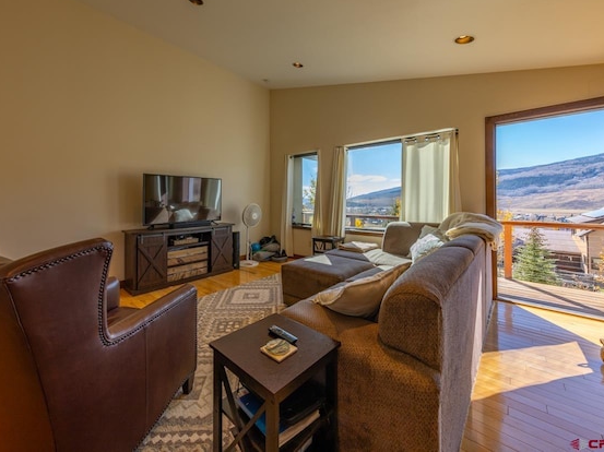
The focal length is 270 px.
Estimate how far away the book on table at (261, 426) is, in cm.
97.8
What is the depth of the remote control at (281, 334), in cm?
109.2
